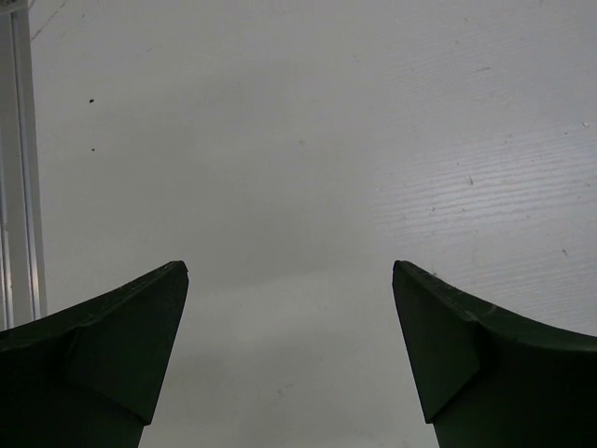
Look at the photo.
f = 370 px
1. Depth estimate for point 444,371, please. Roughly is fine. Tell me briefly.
Seen from the camera, point 444,371 lies at a depth of 4 in.
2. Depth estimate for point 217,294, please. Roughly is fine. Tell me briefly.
Seen from the camera, point 217,294 lies at a depth of 12 in.
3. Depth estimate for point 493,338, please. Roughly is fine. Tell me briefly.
Seen from the camera, point 493,338 lies at a depth of 3 in.
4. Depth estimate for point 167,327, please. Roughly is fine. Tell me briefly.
Seen from the camera, point 167,327 lies at a depth of 5 in.
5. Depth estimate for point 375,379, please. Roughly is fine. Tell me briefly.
Seen from the camera, point 375,379 lies at a depth of 10 in.
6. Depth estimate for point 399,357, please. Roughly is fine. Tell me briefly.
Seen from the camera, point 399,357 lies at a depth of 10 in.
